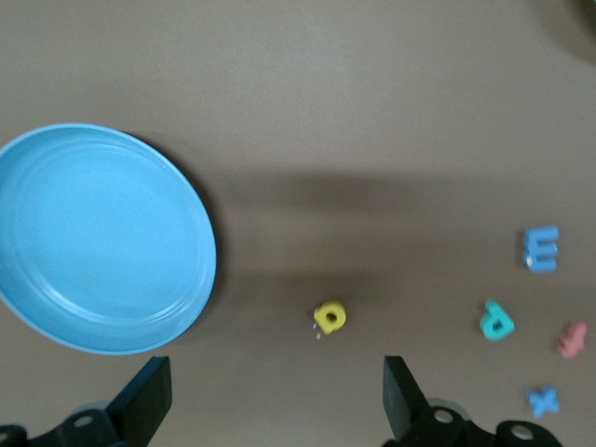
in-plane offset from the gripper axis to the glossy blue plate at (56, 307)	Left: 8.2 inches; down: 0.9 inches.
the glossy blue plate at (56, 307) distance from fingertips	10.2 inches.
